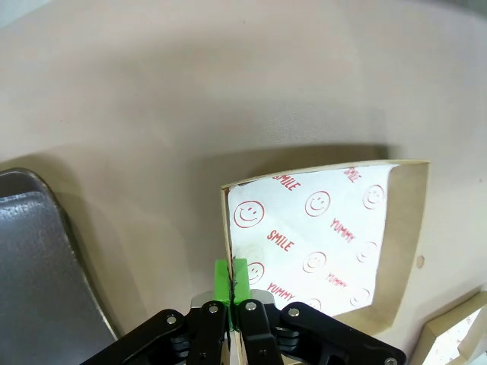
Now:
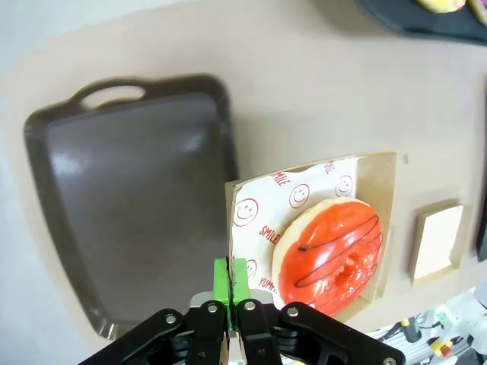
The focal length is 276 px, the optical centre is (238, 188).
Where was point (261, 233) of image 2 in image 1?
moved
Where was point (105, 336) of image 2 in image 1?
out of view
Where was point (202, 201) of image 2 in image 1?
[84, 343]
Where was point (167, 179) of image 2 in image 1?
[33, 312]
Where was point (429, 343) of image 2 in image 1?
out of view
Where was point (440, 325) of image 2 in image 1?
out of view
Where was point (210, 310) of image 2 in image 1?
on the gripper
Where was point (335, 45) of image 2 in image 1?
[295, 62]
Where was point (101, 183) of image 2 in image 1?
out of view
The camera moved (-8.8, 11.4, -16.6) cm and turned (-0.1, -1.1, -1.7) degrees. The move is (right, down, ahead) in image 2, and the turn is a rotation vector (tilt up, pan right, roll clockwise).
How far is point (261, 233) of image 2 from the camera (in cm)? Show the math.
Match in image 1: it moved, so can't triangulate
Depth ≈ 16.0 cm
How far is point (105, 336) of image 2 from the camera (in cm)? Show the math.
Match in image 1: out of view, so can't triangulate
Depth ≈ 40.8 cm
